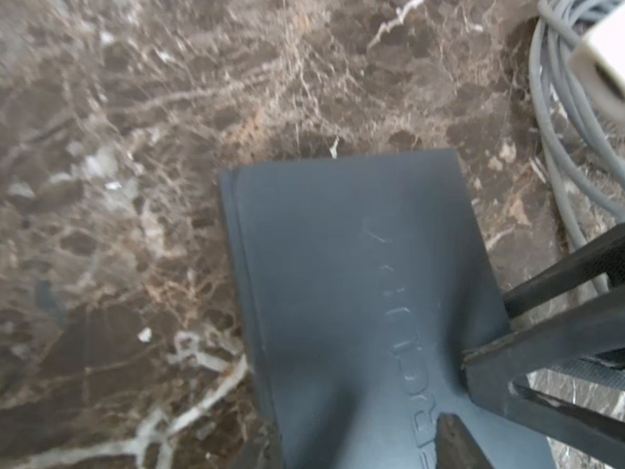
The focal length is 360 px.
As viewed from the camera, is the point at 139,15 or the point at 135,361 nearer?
the point at 135,361

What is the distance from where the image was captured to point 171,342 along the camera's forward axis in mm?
132

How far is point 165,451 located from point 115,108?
11.7 cm

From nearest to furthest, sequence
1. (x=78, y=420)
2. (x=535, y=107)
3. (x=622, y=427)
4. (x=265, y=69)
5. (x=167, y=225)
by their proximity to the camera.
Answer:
1. (x=622, y=427)
2. (x=78, y=420)
3. (x=167, y=225)
4. (x=265, y=69)
5. (x=535, y=107)

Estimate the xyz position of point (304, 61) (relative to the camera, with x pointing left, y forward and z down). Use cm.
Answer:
(0.3, 17.8, -7.9)

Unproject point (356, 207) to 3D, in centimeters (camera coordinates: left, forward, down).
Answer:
(-1.7, 13.4, -0.9)

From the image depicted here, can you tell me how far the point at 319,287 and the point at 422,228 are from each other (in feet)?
0.164

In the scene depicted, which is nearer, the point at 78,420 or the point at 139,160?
the point at 78,420

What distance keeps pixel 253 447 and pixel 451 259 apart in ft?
0.318

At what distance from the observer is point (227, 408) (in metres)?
0.130

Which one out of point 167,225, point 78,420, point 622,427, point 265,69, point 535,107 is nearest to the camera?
point 622,427

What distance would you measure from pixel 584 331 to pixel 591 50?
0.261ft

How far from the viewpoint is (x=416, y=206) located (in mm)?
143

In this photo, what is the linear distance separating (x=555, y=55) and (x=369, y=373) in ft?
0.785

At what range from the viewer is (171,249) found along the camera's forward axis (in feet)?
0.458

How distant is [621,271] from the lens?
0.424 ft

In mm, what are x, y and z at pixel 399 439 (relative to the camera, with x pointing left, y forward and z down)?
(-29, 114, 63)

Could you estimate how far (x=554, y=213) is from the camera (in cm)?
19.7

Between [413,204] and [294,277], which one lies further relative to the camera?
[413,204]

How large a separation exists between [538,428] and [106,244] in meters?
0.157

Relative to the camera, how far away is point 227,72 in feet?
0.542

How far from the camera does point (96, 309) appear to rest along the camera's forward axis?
129mm

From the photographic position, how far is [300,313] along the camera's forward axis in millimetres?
118
